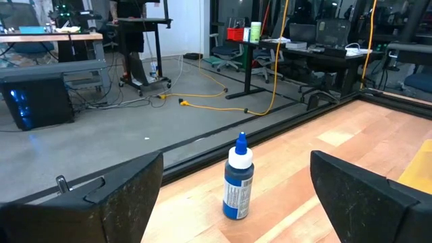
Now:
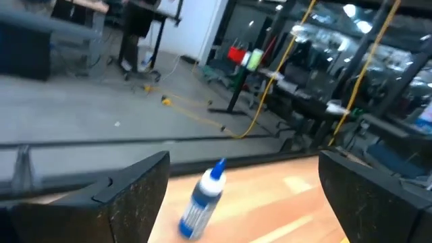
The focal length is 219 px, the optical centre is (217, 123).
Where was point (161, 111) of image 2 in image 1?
[182, 113]
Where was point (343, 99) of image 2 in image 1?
[361, 39]
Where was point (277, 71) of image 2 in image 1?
[281, 36]
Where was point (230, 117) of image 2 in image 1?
[250, 97]
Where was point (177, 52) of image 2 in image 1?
[179, 52]
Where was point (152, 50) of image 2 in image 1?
[155, 59]
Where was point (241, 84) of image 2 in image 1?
[250, 61]
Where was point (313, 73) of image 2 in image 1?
[321, 25]
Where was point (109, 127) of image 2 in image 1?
[140, 143]
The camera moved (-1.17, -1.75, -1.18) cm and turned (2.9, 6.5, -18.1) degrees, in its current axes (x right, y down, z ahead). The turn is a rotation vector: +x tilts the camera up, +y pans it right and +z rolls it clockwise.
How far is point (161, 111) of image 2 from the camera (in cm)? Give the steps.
Match in image 1: (182, 113)
Lens distortion: small
Corrected for the turn = (182, 113) rotated by (-2.9, -6.5, 18.1) degrees = (160, 109)
Parallax in y = 109 - 111 = -2 px, too small to triangulate
Estimated depth ≈ 245.3 cm
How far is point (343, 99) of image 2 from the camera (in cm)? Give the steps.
Match in image 1: (361, 39)
Lens distortion: small
Corrected for the turn = (361, 39) rotated by (-2.9, -6.5, 18.1) degrees = (342, 97)
Parallax in y = 97 - 99 = -2 px, too small to triangulate
Estimated depth ≈ 316.4 cm
